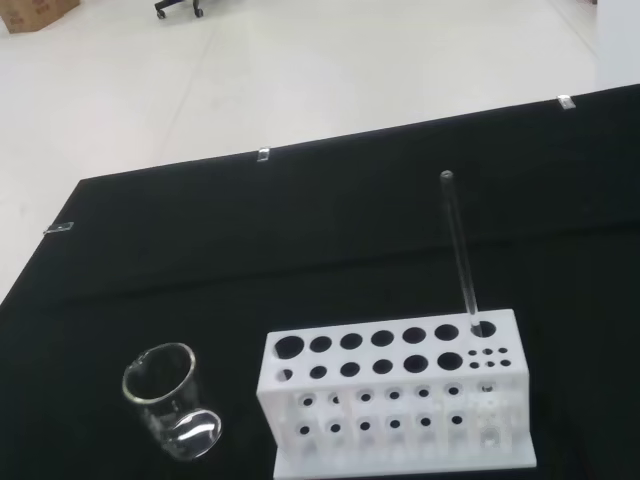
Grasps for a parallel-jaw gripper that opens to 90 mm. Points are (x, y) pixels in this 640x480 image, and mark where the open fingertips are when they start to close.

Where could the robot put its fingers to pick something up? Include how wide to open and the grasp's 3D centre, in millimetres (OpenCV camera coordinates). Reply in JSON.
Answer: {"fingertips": [[124, 417], [211, 364]], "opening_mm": 90, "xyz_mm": [-146, 142, 583]}

